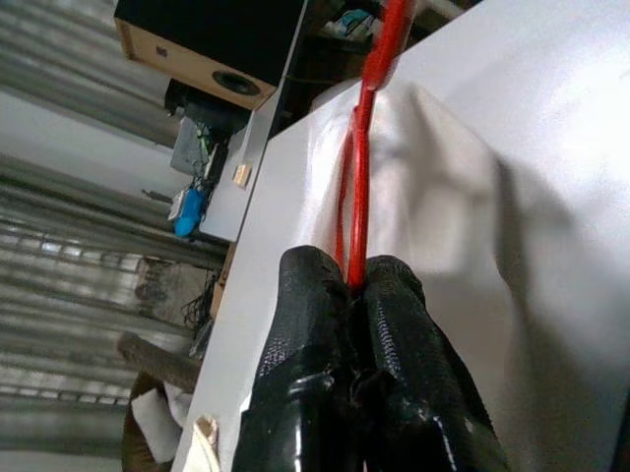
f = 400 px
**Give me the depth of the point at (481, 77). In centimetres, please. Round it.**
26

**Which object lies further away from the lens, the point at (604, 27) or the point at (188, 82)?**
point at (188, 82)

**Identify whichever of the point at (485, 122) and the point at (521, 263) lies farther from the camera.**
point at (485, 122)

**Measure how far the point at (604, 27) and the point at (521, 263) are from each other. In centimetres, please. Round it.**
12

